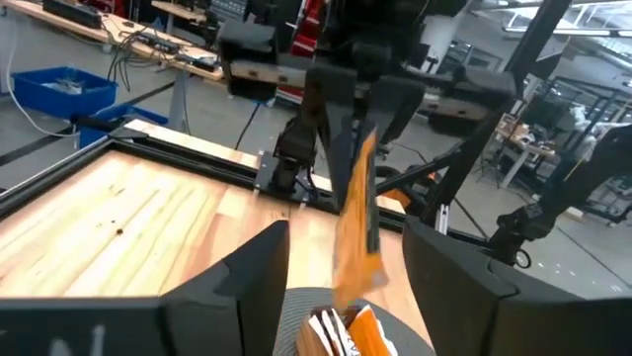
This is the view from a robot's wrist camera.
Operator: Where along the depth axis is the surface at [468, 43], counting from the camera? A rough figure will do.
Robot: 179 in from the camera.
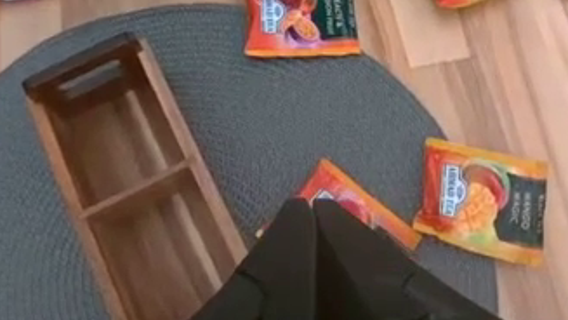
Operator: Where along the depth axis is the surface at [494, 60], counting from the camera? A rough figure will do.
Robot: 15 in from the camera.
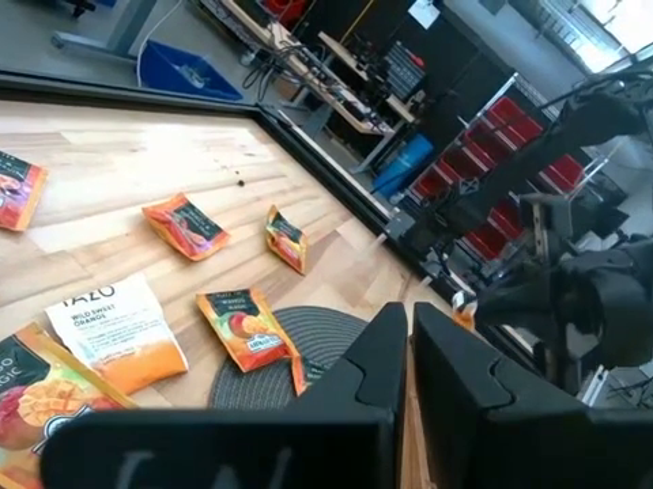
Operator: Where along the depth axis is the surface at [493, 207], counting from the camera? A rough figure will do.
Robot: 27 in from the camera.
